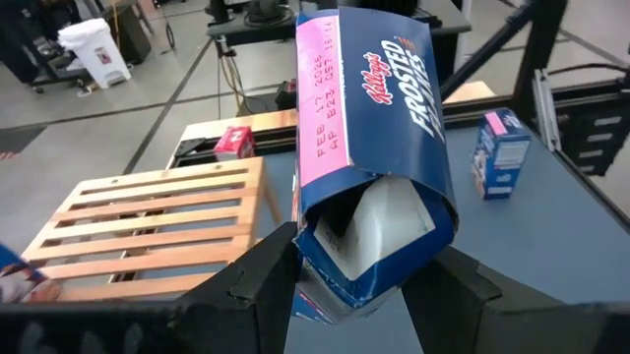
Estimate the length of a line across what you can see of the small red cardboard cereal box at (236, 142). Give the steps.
Real span ≈ 6.4 cm
Endpoints: (217, 145), (253, 140)
Span in the image = sqrt((253 - 217)^2 + (145 - 140)^2) = 36 px
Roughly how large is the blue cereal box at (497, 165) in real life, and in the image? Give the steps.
Real span ≈ 13.6 cm
Endpoints: (490, 199), (510, 111)
Span in the image = sqrt((510 - 490)^2 + (199 - 111)^2) = 90 px
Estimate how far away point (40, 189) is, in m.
2.245
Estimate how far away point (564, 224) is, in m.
0.449
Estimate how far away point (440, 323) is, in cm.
7.3
